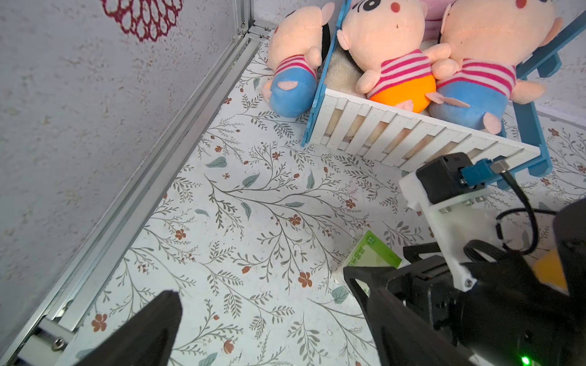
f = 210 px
Question: Camera-to-spot at <410, 30> range? Answer in a sentence.
Answer: The depth of the spot at <410, 30> is 283 millimetres.

Question: Say which is nearer to the lens: the spot at <378, 91> or the spot at <450, 183>. Answer in a sentence.
Answer: Between the spot at <378, 91> and the spot at <450, 183>, the lens is nearest to the spot at <450, 183>.

Question: how far away is the spot at <108, 299> from the camera in this shot
Answer in a sentence.
Answer: The estimated depth of the spot at <108, 299> from the camera is 240 millimetres.

Question: Tell me which of the spot at <241, 199> and the spot at <481, 211> is more distant from the lens. Answer in a sentence.
Answer: Between the spot at <241, 199> and the spot at <481, 211>, the more distant from the lens is the spot at <241, 199>.

Question: How far into the scene is the spot at <164, 343>, counting from the camera? Answer in a sentence.
Answer: The range from the camera to the spot at <164, 343> is 83 millimetres.

Question: In the actual world, the spot at <378, 91> is how far from the spot at <450, 183>? Answer in a sentence.
Answer: Going straight from the spot at <378, 91> to the spot at <450, 183> covers 182 millimetres.

Question: Estimate the distance that separates the spot at <108, 299> and the spot at <410, 30>. Answer in a sentence.
Answer: The real-world distance between the spot at <108, 299> and the spot at <410, 30> is approximately 493 millimetres.

